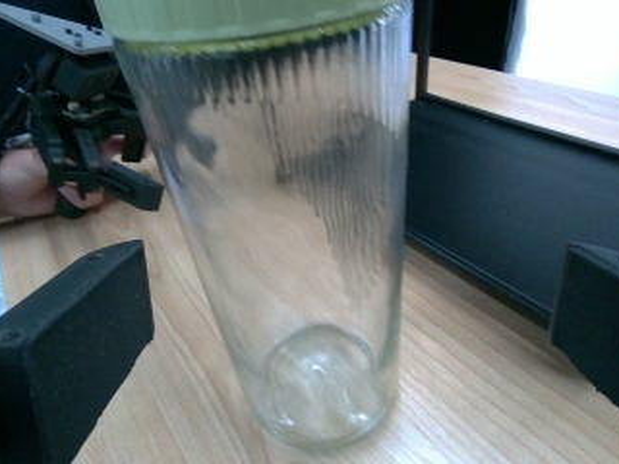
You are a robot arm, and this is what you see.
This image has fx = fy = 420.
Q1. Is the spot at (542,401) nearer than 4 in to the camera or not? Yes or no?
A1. No

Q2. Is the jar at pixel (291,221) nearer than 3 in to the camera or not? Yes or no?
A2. No

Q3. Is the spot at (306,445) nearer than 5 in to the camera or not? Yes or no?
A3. No

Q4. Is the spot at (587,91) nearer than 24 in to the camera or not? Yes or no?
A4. Yes

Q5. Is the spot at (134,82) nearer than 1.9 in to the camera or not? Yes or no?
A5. No

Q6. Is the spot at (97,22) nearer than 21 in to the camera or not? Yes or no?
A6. No

